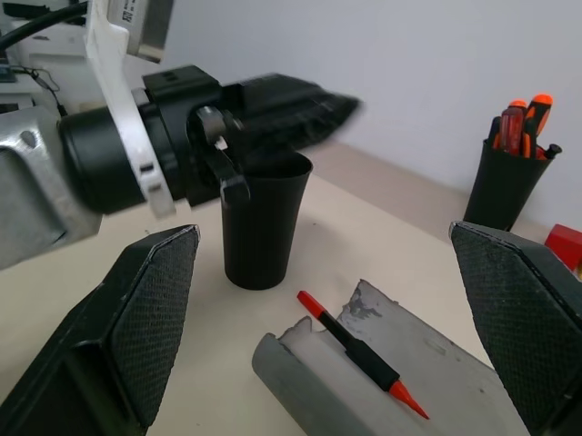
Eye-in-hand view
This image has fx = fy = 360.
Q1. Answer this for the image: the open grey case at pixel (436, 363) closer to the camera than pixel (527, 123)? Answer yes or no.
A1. yes

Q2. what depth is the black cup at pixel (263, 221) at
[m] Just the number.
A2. 0.274

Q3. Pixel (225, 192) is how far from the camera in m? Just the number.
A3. 0.141

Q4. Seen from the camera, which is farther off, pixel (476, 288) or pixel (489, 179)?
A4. pixel (489, 179)

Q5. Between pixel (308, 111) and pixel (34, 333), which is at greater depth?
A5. pixel (34, 333)

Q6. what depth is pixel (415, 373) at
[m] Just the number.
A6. 0.255

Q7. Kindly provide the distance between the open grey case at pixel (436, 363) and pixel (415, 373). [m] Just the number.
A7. 0.022

